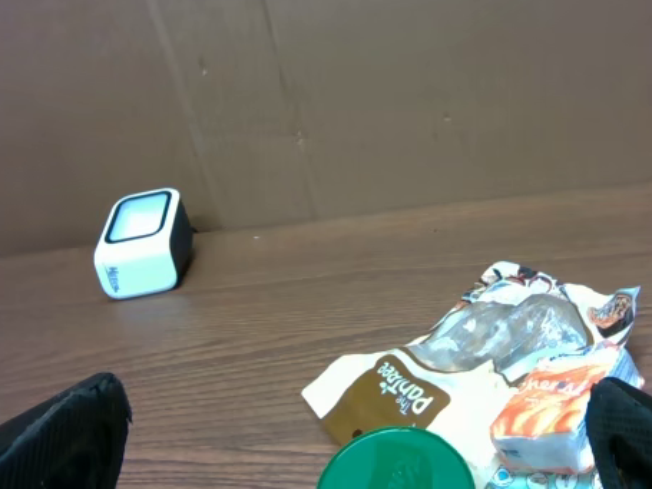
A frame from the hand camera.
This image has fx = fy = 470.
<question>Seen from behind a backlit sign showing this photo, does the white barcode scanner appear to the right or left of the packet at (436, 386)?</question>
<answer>right</answer>
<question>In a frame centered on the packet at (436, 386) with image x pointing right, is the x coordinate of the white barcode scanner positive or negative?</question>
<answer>negative</answer>
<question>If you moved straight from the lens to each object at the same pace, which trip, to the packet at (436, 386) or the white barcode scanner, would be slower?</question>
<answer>the white barcode scanner</answer>
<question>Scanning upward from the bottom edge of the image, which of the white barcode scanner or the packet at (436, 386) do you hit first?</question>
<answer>the packet</answer>
